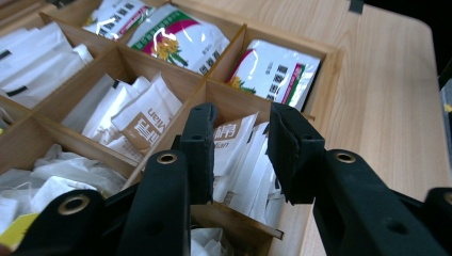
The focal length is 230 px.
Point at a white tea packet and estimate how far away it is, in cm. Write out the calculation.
Pixel: (275, 72)
Edge pixels: (241, 61), (310, 84)
Span in the image = √((310 - 241)² + (84 - 61)²) = 73 px
Physical span ≈ 5.6 cm
Depth = focal length · physical span / span in the image = 230 · 5.6 / 73 = 17.6 cm
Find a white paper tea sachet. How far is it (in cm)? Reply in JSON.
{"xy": [142, 121], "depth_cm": 14.3}
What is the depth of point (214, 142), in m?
0.153
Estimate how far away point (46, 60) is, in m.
0.148
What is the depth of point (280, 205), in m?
0.107
